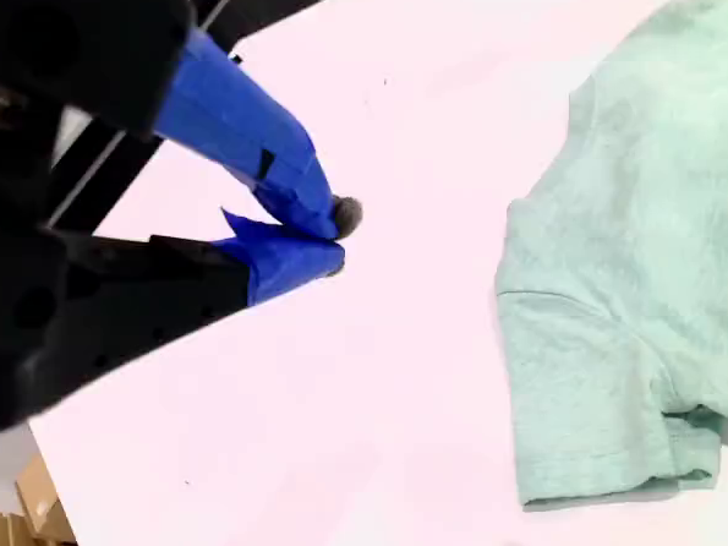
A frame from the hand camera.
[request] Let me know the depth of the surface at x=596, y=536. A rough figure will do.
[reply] approximately 6 inches
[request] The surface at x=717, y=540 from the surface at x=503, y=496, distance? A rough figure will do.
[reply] approximately 2 inches
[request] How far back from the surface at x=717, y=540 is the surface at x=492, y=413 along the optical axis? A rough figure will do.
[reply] approximately 2 inches
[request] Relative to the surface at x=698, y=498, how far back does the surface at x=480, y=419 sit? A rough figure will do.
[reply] approximately 2 inches
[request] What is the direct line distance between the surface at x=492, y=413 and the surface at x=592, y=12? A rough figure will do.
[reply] approximately 7 inches
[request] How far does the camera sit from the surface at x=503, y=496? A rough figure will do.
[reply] approximately 7 inches
